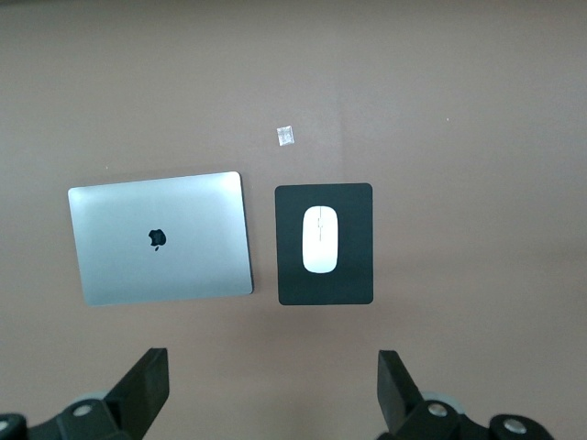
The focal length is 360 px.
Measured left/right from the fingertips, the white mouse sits 5.2 cm to the right.
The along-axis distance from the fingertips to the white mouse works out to 44.0 cm.
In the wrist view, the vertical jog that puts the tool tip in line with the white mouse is 3.0 cm up.
